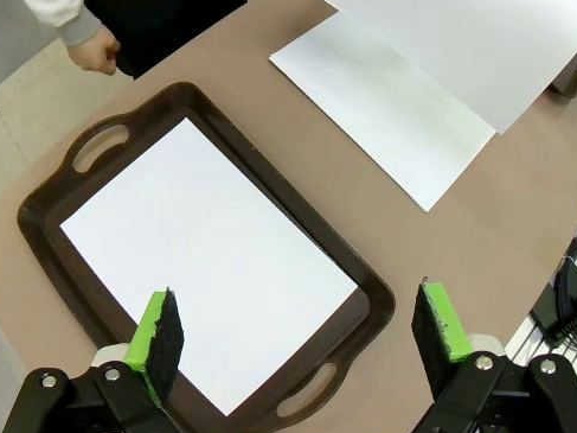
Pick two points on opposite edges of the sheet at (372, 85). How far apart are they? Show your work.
Real span ≈ 29.4 cm
Endpoints: (314, 28), (461, 172)
Apparent span = √((461 - 314)² + (172 - 28)²) = 206 px
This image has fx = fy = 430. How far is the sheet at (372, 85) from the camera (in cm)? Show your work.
Distance from the camera = focal length × real span / apparent span = 430 × 29.4 / 206 = 61.4 cm
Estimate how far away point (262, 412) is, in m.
0.415
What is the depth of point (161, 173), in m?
0.508
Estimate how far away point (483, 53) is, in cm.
40.5
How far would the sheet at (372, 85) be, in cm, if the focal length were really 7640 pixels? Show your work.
Distance from the camera = focal length × real span / apparent span = 7640 × 29.4 / 206 = 1090.4 cm
